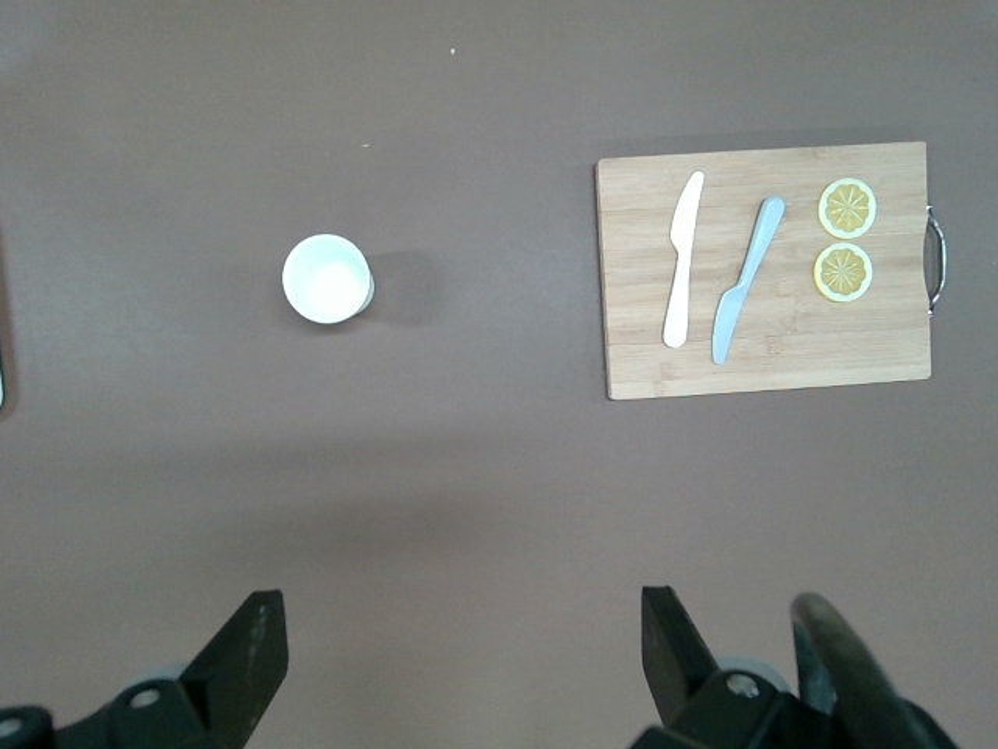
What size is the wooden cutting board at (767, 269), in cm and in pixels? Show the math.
Physical size ≈ 32.2 cm
Endpoints: (603, 279), (922, 261)
Size in the image = sqrt((922 - 603)^2 + (279 - 261)^2) = 320 px
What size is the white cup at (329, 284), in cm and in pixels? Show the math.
Physical size ≈ 8.0 cm
Endpoints: (306, 238), (346, 319)
Size in the image = sqrt((346 - 306)^2 + (319 - 238)^2) = 90 px
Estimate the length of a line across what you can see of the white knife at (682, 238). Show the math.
Physical size ≈ 16.9 cm
Endpoints: (671, 347), (690, 175)
Size in the image = sqrt((690 - 671)^2 + (347 - 175)^2) = 173 px
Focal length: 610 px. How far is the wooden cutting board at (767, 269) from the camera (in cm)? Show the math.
Distance = focal length * physical size / size in the image = 610 * 32.2 / 320 = 61.4 cm
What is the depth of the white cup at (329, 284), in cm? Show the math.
Distance = focal length * physical size / size in the image = 610 * 8.0 / 90 = 54.2 cm
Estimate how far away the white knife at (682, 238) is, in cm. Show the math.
Distance = focal length * physical size / size in the image = 610 * 16.9 / 173 = 59.6 cm
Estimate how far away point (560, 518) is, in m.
0.619
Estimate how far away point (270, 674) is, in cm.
14.0
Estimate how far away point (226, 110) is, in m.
0.593
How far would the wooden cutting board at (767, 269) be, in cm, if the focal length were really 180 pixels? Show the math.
Distance = focal length * physical size / size in the image = 180 * 32.2 / 320 = 18.1 cm
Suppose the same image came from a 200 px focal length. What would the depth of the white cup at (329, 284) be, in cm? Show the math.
Distance = focal length * physical size / size in the image = 200 * 8.0 / 90 = 17.8 cm
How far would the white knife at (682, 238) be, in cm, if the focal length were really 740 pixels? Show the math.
Distance = focal length * physical size / size in the image = 740 * 16.9 / 173 = 72.3 cm
